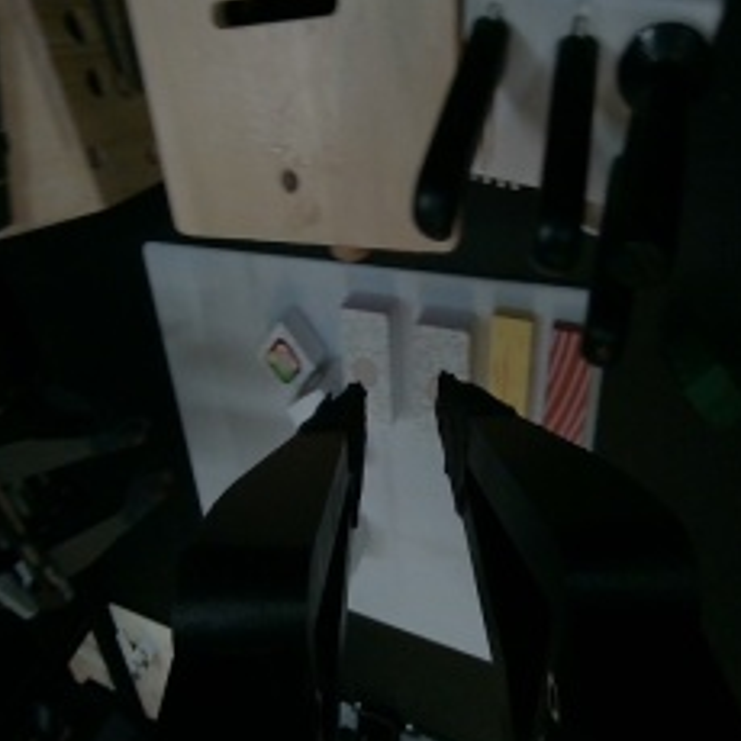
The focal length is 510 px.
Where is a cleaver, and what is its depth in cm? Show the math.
Location: (462, 127)
Edges: (440, 117), (480, 129)
Apparent size = sqrt((480 - 440)^2 + (129 - 117)^2) = 42 px
Actual size ≈ 1.1 cm
Depth = focal length * actual size / apparent size = 510 * 1.1 / 42 = 13.4 cm
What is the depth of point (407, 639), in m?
0.469
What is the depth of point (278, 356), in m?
0.372
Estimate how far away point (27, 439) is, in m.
0.275
